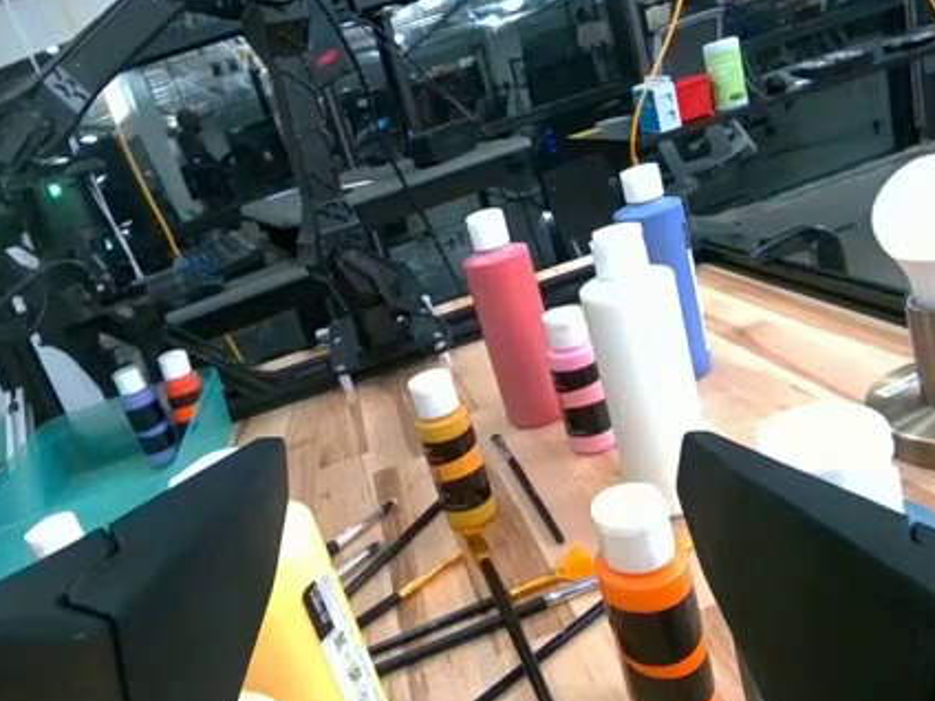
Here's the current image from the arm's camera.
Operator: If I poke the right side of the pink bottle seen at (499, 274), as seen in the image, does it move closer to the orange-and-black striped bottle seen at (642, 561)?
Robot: no
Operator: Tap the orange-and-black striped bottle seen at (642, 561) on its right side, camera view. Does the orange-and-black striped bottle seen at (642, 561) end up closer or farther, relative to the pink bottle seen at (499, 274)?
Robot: closer
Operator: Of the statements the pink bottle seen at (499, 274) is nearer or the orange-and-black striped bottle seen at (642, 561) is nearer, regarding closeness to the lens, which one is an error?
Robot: the pink bottle is nearer
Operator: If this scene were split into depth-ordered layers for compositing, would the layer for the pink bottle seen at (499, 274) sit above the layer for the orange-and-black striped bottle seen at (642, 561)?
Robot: no
